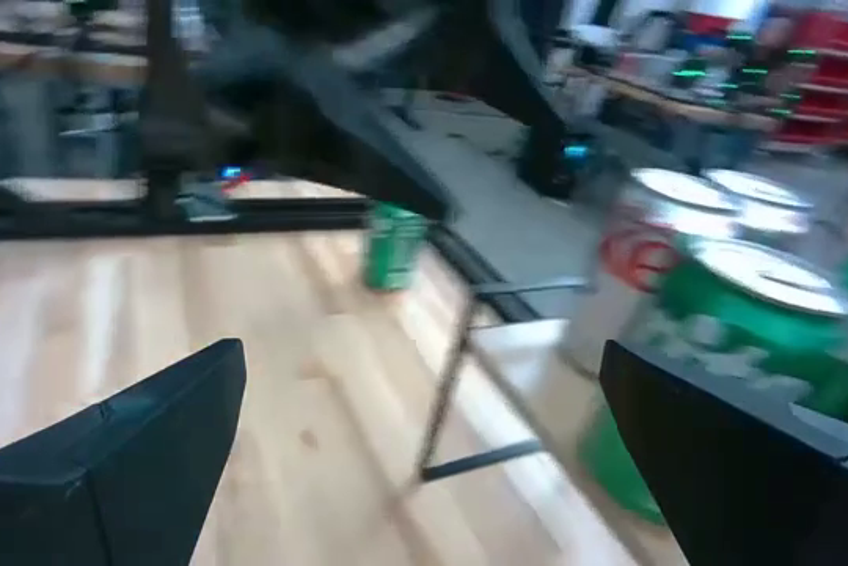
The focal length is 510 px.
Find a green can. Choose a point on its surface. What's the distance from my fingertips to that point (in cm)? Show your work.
Where the fingertips would meet: pixel (438, 364), depth ≈ 10.9 cm
Green can: pixel (396, 236), depth ≈ 58.6 cm
Forward = object depth - fingertip depth = 58.6 - 10.9 = 47.7 cm
Right of the fingertips ≈ -0.1 cm
Down from the fingertips ≈ -6.5 cm
Distance = √(forward² + right² + down²) = √(47.7² + (-0.1)² + (-6.5)²) = 48.1 cm
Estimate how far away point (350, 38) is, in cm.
20.7
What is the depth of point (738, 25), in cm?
325.8
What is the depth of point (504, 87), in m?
0.235
